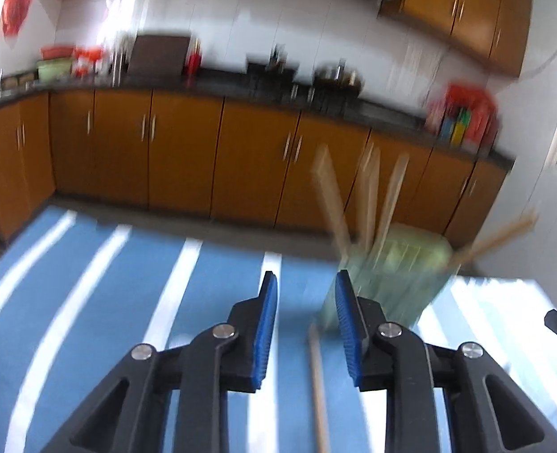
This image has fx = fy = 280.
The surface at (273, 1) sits 1.332 metres from the camera.
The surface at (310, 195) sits 1.486 metres from the camera.
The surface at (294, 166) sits 1.392 metres from the camera.
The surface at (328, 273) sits 0.454 metres from the camera.
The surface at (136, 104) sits 1.157 metres from the camera.
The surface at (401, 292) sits 0.285 metres from the camera.
